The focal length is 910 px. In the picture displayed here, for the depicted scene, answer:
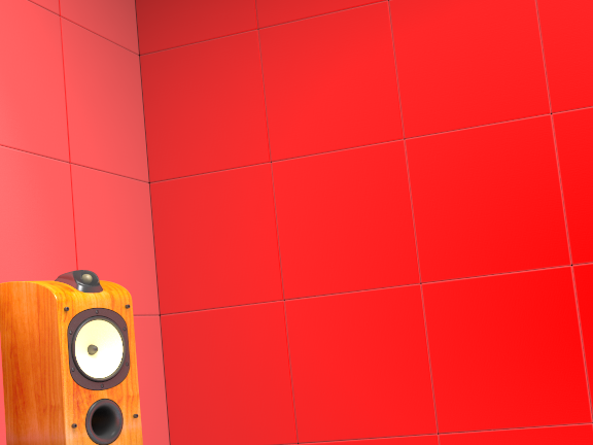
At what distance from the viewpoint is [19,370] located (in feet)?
6.82

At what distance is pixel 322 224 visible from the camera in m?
3.21

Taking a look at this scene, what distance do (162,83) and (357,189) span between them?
892mm

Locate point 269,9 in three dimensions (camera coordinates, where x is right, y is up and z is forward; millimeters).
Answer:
(-99, 779, 3360)

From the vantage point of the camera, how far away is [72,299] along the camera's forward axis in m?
2.03

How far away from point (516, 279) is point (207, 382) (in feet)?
3.84

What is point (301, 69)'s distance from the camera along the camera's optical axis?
3.29 metres

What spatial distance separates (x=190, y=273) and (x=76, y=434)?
1.43 metres

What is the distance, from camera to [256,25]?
3.37m

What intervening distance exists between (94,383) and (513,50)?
1.79m

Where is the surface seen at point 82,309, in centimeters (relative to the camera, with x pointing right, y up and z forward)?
(-47, -19, 204)

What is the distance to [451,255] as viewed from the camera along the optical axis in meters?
3.03

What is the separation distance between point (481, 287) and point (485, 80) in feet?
2.28

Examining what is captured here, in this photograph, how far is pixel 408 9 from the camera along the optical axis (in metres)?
3.16

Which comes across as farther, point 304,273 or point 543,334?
point 304,273

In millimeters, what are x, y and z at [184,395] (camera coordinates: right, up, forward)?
(-406, -628, 3345)

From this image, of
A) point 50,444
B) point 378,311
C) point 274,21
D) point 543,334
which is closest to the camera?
point 50,444

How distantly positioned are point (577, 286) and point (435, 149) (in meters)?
0.65

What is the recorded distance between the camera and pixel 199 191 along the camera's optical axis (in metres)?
3.40

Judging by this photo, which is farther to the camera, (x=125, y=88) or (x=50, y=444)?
(x=125, y=88)

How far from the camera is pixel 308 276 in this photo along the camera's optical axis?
126 inches

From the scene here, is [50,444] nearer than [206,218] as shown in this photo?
Yes

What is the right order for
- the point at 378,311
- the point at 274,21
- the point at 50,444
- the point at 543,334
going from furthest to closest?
the point at 274,21 → the point at 378,311 → the point at 543,334 → the point at 50,444
